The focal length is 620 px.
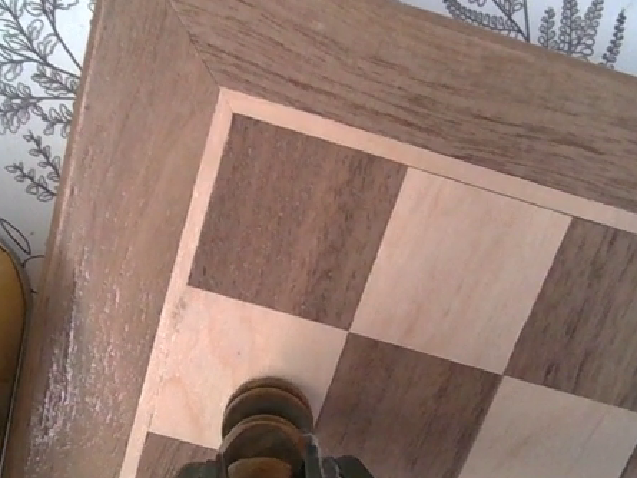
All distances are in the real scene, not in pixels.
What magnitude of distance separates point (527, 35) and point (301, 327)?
0.072 metres

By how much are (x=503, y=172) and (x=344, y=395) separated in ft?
0.158

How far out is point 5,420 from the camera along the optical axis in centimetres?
12.9

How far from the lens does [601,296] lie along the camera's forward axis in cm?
11.2

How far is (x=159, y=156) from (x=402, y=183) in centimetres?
4.1

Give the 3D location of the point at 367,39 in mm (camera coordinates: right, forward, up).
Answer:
(7, 99, 31)

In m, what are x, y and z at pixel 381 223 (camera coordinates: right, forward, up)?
(0.010, 0.106, 0.002)

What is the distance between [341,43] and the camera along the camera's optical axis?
0.325 feet

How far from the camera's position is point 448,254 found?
0.108m

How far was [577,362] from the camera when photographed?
4.51 inches

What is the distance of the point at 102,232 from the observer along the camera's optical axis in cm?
10.3

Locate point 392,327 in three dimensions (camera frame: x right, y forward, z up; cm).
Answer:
(1.3, 11.1, -1.6)

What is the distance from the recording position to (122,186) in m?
0.102

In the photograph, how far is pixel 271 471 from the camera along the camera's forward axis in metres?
0.087

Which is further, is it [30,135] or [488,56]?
[30,135]

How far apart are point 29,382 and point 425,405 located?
0.243 ft

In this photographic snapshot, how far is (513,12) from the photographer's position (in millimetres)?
124

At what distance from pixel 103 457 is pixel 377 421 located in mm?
53
